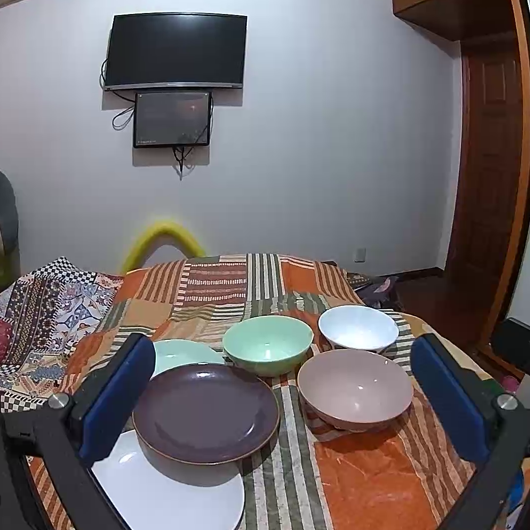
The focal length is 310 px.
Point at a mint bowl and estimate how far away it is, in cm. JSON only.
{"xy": [270, 345], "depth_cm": 49.7}
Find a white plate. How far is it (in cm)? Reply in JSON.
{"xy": [208, 503], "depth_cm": 23.9}
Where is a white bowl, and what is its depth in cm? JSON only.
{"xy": [351, 327], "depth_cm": 55.0}
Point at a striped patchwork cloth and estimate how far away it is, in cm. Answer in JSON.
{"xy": [334, 501], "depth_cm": 24.6}
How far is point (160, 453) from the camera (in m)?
0.266
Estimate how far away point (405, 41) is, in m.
1.686
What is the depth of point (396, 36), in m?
1.655
